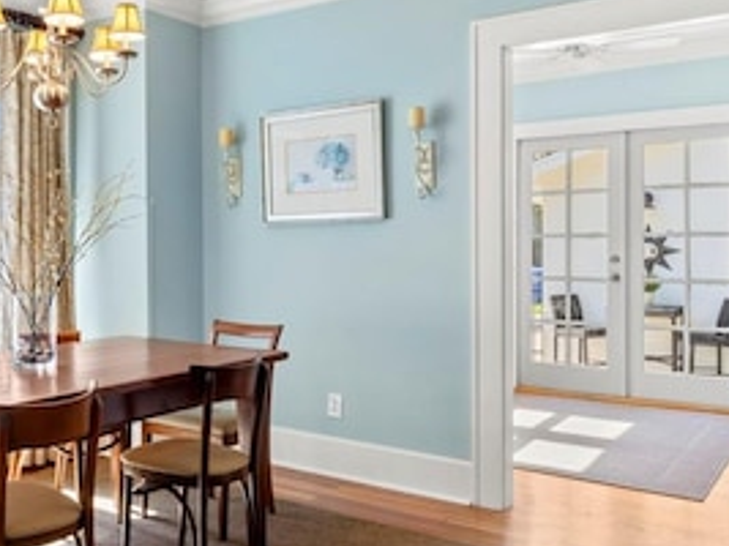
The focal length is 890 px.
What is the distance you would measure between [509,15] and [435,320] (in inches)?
55.6

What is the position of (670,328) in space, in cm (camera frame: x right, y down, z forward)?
(208, 39, 698)

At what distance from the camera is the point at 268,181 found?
4.74 metres

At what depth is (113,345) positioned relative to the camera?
3.69 metres

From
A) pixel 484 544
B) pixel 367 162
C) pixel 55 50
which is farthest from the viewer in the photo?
pixel 367 162

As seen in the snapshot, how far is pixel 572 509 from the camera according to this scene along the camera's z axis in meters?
4.29

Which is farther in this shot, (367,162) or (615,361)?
(615,361)

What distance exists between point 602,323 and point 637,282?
0.39 m

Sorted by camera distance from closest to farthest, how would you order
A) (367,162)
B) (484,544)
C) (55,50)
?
1. (55,50)
2. (484,544)
3. (367,162)

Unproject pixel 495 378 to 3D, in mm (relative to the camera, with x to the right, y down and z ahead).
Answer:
(549, 468, 4240)

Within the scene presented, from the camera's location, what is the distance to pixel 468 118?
425 cm

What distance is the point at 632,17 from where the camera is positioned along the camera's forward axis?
3.95 m

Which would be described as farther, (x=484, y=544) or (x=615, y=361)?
(x=615, y=361)

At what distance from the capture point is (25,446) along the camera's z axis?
2189 mm

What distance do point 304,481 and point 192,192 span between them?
1.67 metres

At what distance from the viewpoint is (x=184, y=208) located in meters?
4.84

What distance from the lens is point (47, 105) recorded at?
2.92 metres

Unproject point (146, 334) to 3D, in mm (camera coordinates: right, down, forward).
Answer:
(-1151, 326, 4581)

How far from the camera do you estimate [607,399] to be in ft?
23.3

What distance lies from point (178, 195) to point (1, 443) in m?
2.82

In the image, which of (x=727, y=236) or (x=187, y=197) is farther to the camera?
(x=727, y=236)

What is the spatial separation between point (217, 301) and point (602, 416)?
9.40 feet

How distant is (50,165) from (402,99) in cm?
180
